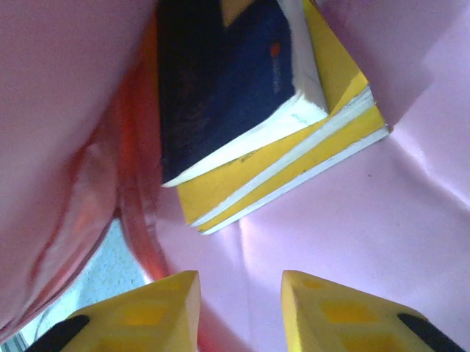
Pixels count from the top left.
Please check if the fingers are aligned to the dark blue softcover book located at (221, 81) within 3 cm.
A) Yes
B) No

B)

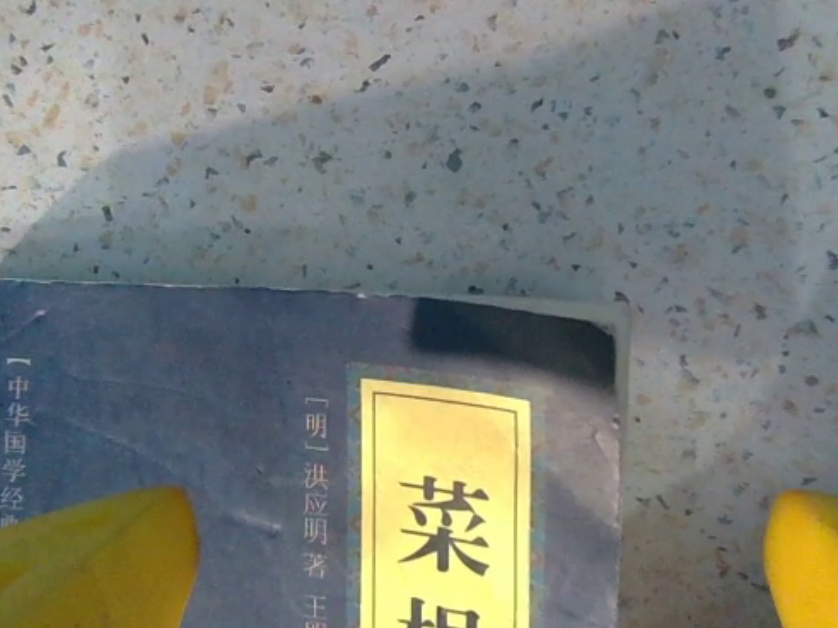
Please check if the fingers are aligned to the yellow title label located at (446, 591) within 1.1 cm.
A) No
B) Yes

A)

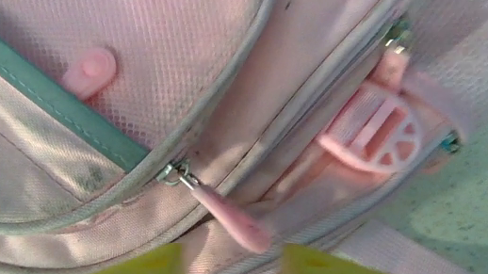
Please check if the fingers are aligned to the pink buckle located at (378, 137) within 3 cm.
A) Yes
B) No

B)

